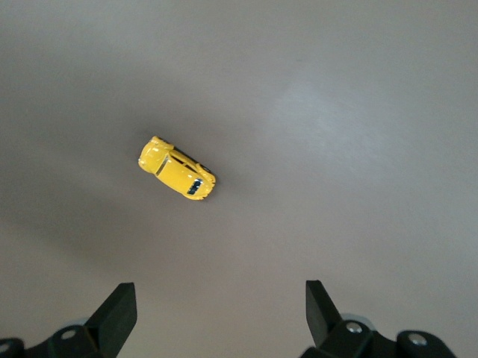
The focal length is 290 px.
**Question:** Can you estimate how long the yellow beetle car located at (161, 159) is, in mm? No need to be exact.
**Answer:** ~101 mm

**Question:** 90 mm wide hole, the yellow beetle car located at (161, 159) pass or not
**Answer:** yes

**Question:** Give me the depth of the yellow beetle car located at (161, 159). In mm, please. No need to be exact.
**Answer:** ~360 mm

